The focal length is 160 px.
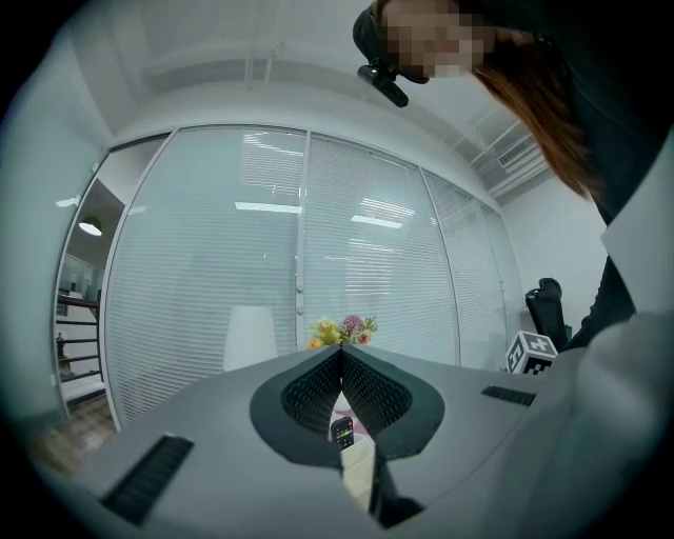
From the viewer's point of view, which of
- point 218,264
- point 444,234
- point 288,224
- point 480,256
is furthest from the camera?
point 480,256

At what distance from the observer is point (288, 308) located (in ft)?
2.22

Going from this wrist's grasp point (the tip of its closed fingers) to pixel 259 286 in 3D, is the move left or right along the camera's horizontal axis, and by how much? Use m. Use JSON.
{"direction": "left", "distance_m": 0.355}

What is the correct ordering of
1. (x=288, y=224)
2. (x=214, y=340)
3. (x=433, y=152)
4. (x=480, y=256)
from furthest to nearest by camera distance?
(x=433, y=152) → (x=480, y=256) → (x=288, y=224) → (x=214, y=340)

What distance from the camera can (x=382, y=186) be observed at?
1083mm

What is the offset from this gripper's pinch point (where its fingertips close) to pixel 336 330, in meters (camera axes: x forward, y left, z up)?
(0.404, 0.013, -0.152)

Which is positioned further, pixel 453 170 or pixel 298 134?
pixel 453 170

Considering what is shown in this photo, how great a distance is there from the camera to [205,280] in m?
0.59

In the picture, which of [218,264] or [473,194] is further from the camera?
[473,194]

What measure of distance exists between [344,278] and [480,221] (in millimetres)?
2066

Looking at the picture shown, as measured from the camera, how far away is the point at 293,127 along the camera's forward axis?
971 millimetres

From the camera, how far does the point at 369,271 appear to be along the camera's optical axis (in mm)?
850

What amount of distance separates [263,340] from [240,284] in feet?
1.21

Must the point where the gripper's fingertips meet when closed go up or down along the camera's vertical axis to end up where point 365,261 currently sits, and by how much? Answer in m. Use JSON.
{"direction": "up", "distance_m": 0.095}

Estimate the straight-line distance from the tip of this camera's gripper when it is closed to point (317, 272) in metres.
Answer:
0.66

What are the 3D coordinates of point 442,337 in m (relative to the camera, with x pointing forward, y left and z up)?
(0.897, -0.698, -0.456)

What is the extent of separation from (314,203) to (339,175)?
1.068ft

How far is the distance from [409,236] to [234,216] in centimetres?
106.2

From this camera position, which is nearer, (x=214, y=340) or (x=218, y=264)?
(x=214, y=340)

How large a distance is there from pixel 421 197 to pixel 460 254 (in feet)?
1.99

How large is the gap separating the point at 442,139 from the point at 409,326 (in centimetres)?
322.1

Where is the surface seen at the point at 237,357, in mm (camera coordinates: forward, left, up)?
(327, 250, -220)

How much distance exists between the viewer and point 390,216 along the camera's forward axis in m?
1.01

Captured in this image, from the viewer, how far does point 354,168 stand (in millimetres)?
1048

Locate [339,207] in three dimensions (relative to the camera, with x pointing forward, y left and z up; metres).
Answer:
(0.904, -0.011, 0.364)

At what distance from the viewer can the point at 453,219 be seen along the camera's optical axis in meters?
1.31

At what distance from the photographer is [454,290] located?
103.9 centimetres
